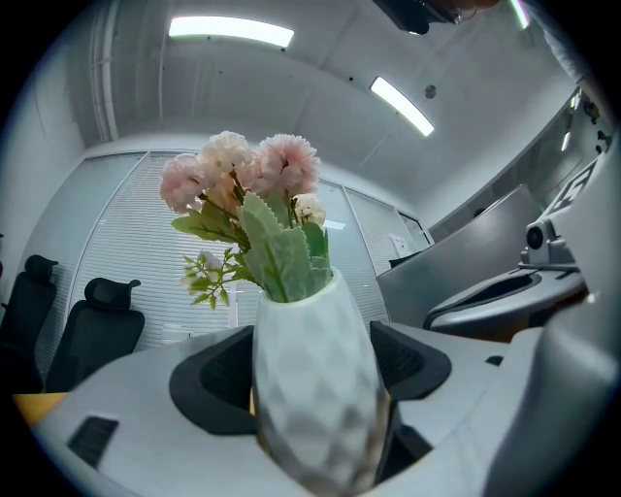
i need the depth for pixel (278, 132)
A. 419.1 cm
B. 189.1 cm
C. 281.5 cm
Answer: B
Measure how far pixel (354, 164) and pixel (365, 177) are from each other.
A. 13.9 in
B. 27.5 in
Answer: A
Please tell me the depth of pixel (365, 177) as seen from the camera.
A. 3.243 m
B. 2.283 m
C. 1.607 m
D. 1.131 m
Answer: B
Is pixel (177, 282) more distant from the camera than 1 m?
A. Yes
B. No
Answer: B
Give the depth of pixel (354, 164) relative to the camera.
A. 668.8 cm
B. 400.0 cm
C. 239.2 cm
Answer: C
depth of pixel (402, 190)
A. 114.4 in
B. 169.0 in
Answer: A
